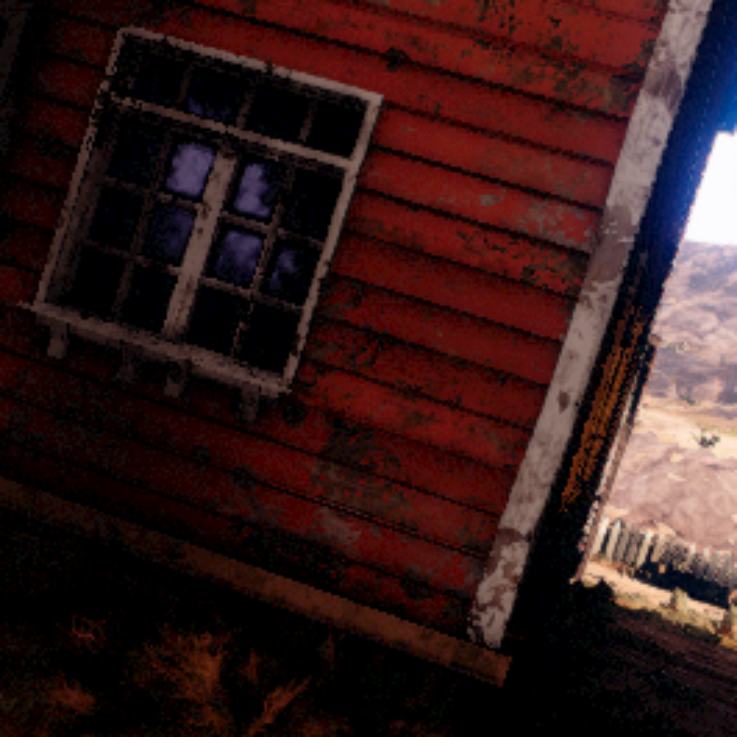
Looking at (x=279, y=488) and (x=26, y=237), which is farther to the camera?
(x=26, y=237)

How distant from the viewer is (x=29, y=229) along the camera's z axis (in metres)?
4.99

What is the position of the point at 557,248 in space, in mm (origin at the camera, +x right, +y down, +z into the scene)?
(903, -545, 4202)

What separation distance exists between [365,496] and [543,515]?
33.9 inches

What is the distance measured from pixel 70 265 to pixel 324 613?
2.22 m

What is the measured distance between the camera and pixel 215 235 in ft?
15.6

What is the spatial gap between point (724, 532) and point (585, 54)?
18.8 metres

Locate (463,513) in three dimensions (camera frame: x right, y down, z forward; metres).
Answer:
(0.46, 0.70, 4.15)

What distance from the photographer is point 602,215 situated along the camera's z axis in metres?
4.14

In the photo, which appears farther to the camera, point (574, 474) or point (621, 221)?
point (574, 474)

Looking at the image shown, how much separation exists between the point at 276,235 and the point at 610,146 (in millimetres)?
1677

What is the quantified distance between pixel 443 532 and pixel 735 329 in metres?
47.2

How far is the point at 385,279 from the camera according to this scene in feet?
14.5

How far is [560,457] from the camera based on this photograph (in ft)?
13.2

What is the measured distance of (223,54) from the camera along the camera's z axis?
4769 millimetres

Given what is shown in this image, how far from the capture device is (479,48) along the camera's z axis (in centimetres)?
445

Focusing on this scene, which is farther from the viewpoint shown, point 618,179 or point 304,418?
point 304,418

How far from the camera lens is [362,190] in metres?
4.51

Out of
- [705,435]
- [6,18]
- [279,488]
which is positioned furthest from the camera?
[705,435]

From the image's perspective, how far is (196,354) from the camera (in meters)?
4.59

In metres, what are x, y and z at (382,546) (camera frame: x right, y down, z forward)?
(0.08, 0.87, 4.23)

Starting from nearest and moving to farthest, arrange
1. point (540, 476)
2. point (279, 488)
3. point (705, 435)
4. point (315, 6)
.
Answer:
point (540, 476)
point (279, 488)
point (315, 6)
point (705, 435)

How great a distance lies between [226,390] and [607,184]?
2.08 metres
